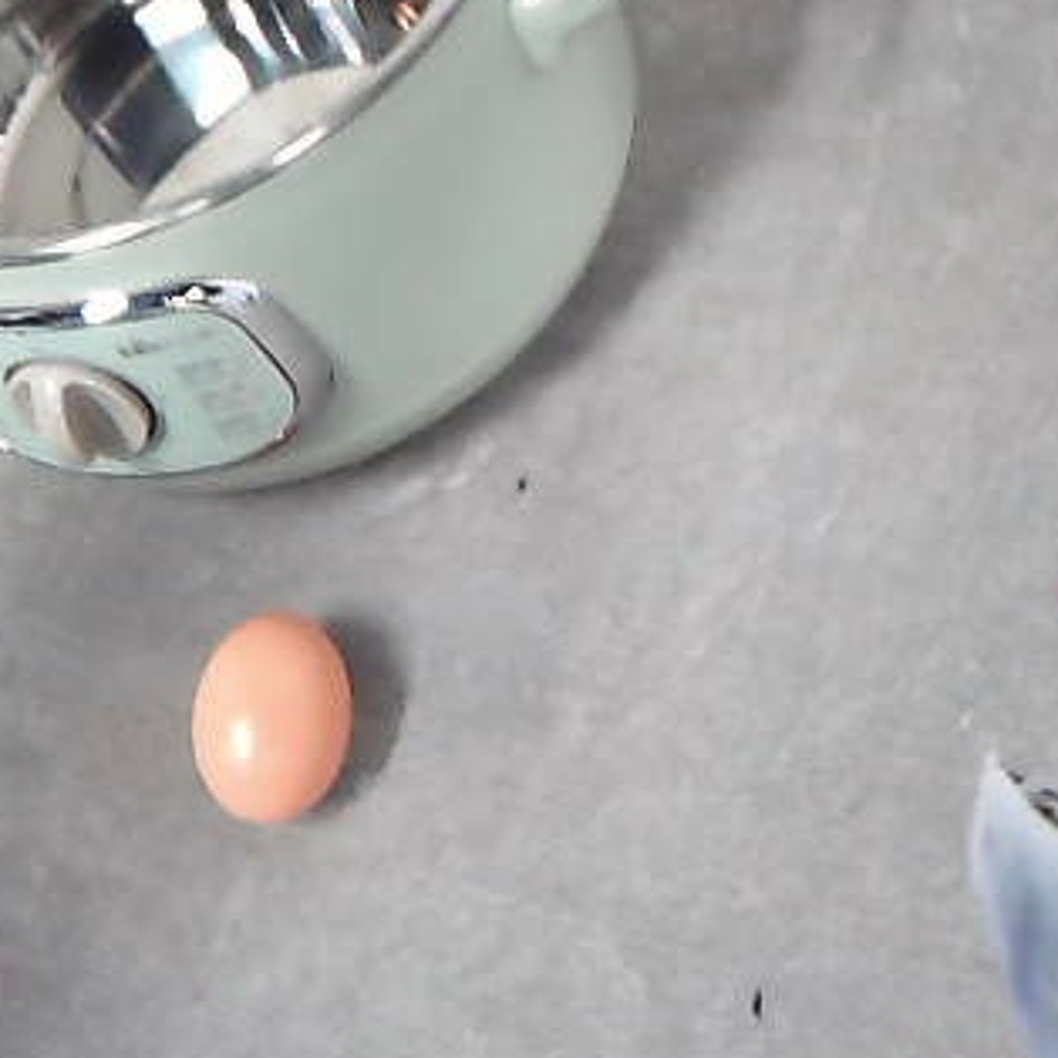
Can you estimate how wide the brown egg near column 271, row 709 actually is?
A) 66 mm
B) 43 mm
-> B
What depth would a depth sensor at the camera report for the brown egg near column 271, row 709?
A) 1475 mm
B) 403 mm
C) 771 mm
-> B
